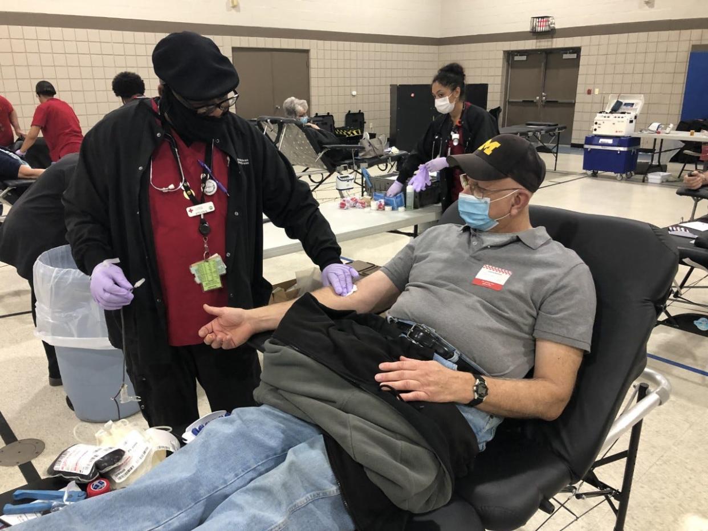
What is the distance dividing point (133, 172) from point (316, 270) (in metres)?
1.49

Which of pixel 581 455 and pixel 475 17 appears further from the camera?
pixel 475 17

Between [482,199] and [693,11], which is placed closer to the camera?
[482,199]

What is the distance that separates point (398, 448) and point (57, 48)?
7.62m

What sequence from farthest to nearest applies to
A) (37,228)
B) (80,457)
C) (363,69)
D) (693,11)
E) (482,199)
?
(363,69) > (693,11) > (37,228) > (482,199) > (80,457)

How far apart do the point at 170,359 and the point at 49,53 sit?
685 cm

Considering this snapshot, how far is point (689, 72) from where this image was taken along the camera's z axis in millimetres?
8211

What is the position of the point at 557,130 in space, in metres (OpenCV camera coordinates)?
(3.20, -2.12, 7.97)

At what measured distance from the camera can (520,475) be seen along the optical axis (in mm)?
1217

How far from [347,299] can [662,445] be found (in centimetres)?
148

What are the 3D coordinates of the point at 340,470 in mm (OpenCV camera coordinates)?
(-29, 421, 1043)

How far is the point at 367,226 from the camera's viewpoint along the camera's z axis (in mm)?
2814

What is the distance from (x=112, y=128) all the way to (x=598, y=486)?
5.79ft

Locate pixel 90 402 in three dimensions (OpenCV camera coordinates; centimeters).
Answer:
(-115, 60, 222)

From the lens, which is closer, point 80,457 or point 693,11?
point 80,457

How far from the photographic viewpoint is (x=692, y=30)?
8281 mm

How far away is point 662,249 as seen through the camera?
1.37 m

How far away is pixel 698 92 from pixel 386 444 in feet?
31.3

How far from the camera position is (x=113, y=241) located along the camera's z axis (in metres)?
1.45

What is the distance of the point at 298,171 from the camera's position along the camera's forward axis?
8.12 m

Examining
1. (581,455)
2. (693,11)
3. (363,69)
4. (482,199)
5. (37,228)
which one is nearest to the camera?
(581,455)

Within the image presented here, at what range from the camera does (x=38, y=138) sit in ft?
16.6

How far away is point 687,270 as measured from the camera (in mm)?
3852
